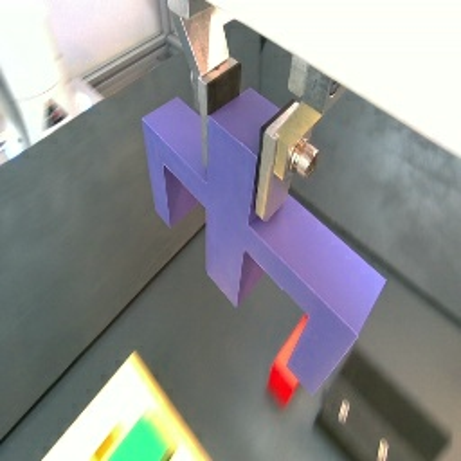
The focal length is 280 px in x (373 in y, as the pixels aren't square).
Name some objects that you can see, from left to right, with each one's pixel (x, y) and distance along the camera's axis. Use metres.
1. white yellow board: [132, 393]; 0.319 m
2. red block: [283, 384]; 0.330 m

